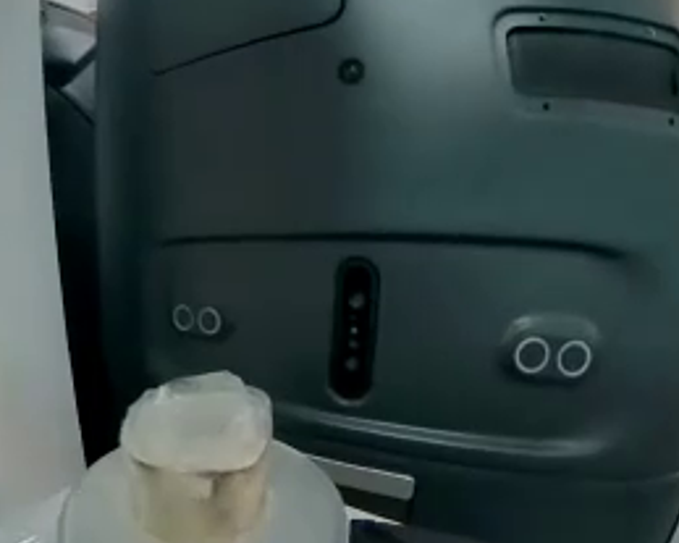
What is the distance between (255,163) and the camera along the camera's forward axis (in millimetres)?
270

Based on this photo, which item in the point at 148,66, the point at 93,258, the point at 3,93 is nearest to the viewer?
the point at 3,93

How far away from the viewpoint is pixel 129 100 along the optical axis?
295 mm

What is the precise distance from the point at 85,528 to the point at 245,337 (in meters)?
0.23

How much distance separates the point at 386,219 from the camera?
254 millimetres

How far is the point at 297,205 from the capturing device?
0.873 ft

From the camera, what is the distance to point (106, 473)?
0.06 meters

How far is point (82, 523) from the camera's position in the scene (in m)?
0.05

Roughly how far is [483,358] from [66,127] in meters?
0.64

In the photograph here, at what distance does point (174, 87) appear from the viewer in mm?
281

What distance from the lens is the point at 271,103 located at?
263 millimetres

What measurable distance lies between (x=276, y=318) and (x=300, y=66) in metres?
0.17

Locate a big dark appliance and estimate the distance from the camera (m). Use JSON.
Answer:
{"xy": [402, 174], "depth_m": 0.249}

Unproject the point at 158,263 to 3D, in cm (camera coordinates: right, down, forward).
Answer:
(-14.4, -1.0, 30.1)

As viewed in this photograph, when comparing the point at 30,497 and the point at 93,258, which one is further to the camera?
the point at 93,258

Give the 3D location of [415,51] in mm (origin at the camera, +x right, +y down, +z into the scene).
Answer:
(51, -128, 239)

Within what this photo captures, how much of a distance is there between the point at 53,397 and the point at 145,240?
15.9 cm

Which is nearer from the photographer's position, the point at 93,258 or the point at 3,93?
the point at 3,93
